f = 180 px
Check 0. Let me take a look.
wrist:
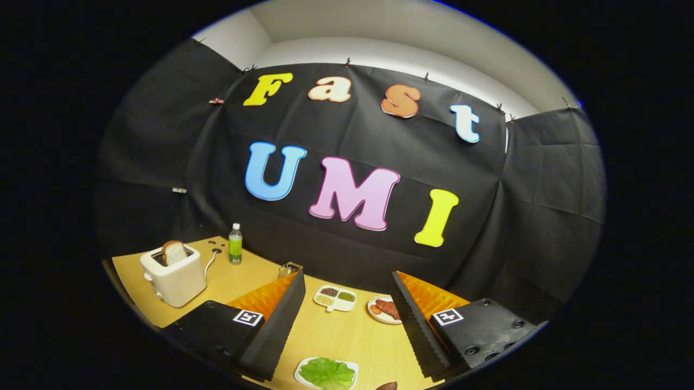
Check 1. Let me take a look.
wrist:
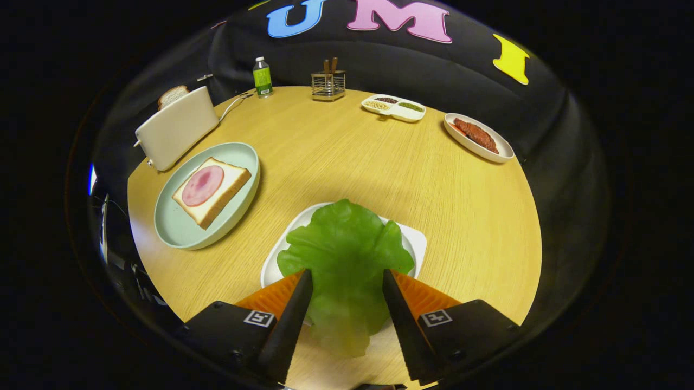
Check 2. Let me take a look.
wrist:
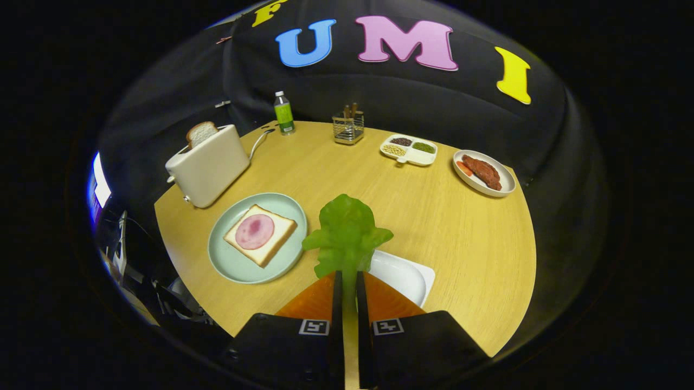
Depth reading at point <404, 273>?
About 230 mm.

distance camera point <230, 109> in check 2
About 800 mm.

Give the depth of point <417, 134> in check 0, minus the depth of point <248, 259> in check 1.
578 mm.

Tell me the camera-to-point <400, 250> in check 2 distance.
About 266 mm.

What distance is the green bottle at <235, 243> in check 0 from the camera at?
About 612 mm.

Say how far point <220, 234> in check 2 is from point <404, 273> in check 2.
About 327 mm.

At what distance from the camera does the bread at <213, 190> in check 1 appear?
About 176 mm.

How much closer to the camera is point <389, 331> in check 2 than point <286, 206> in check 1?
145 mm.

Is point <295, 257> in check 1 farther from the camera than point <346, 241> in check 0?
No.

